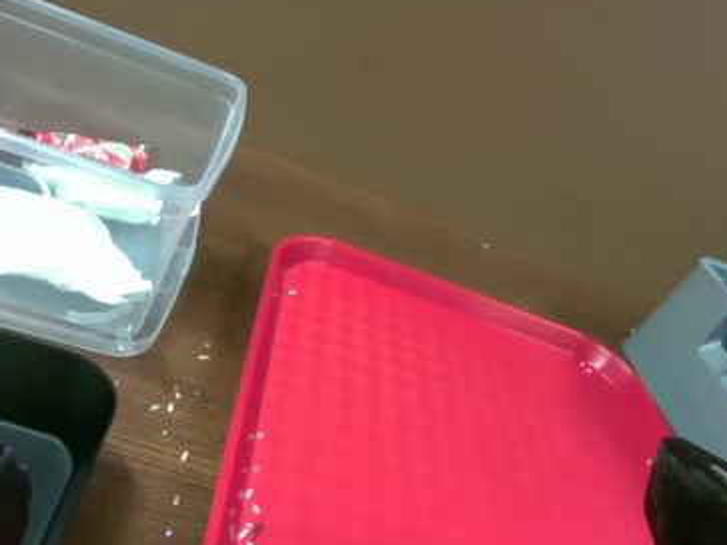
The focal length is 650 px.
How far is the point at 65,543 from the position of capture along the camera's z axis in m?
0.244

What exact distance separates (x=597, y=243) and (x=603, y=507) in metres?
0.341

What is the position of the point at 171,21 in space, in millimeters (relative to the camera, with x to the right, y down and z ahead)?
(-165, -216, 541)

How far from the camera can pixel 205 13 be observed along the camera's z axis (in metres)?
0.538

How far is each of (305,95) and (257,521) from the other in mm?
399

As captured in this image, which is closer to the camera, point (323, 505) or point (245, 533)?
point (245, 533)

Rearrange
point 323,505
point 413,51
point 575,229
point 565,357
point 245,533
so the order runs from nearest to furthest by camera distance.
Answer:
point 245,533 → point 323,505 → point 565,357 → point 413,51 → point 575,229

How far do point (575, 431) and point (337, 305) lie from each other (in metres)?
0.179

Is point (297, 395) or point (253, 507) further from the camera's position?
point (297, 395)

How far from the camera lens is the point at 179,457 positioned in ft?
0.974

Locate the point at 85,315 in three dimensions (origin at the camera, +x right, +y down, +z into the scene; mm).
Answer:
(-142, 22, 326)

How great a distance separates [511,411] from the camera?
430 millimetres

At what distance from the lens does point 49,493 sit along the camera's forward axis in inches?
10.04

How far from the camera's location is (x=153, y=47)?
1.347 feet

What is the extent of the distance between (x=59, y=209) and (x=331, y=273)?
0.674 ft

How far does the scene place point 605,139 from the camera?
2.008 ft

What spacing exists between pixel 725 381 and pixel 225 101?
0.401 metres

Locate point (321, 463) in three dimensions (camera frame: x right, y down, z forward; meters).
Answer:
(-0.021, 0.095, 0.326)

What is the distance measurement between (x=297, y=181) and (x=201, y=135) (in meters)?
0.156

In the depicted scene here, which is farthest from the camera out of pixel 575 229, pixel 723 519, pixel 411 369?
pixel 575 229

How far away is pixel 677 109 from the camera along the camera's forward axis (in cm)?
59.9

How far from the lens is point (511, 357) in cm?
48.3
